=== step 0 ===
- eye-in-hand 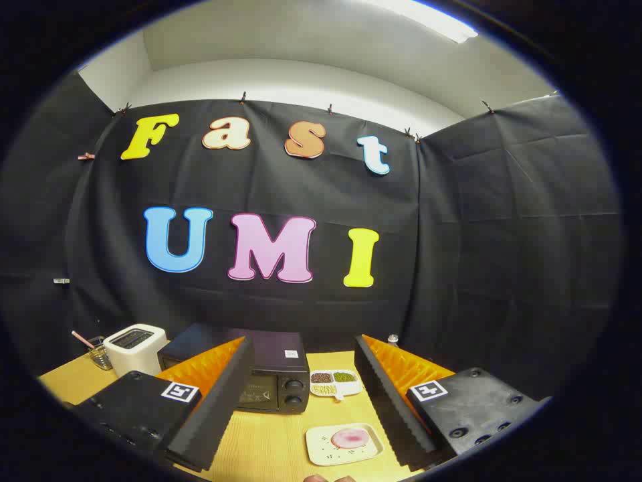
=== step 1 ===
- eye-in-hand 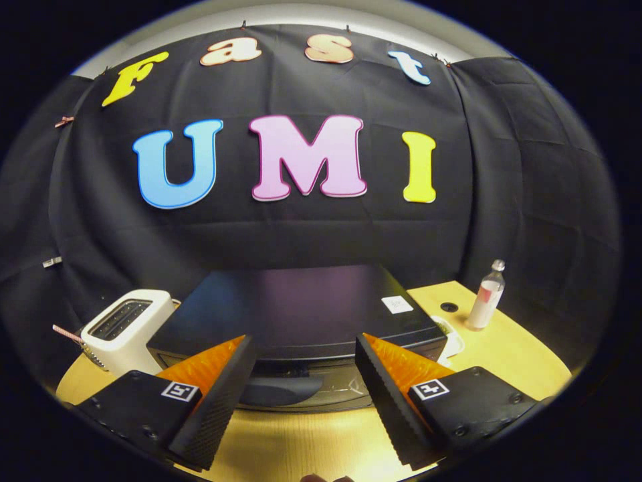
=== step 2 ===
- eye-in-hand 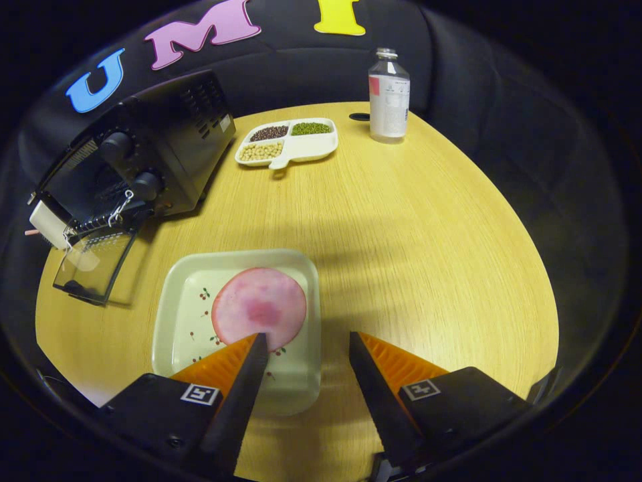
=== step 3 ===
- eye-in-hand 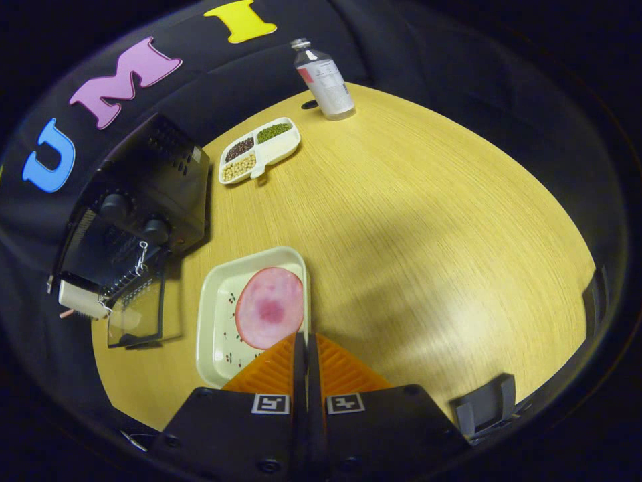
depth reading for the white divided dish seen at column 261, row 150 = 0.32 m
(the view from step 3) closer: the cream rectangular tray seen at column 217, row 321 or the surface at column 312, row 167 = the cream rectangular tray seen at column 217, row 321
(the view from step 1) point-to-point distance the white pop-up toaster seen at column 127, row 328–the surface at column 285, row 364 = 0.24 m
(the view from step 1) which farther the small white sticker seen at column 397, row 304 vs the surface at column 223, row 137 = the surface at column 223, row 137
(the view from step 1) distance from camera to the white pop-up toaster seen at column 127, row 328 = 0.19 m
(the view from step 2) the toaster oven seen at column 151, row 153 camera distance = 0.15 m
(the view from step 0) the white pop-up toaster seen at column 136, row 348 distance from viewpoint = 0.31 m
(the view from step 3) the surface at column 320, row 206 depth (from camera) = 0.24 m
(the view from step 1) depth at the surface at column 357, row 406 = 0.21 m
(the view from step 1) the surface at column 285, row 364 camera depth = 0.15 m
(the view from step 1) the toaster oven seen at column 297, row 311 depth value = 0.23 m
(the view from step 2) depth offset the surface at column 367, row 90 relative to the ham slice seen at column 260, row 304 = 0.37 m
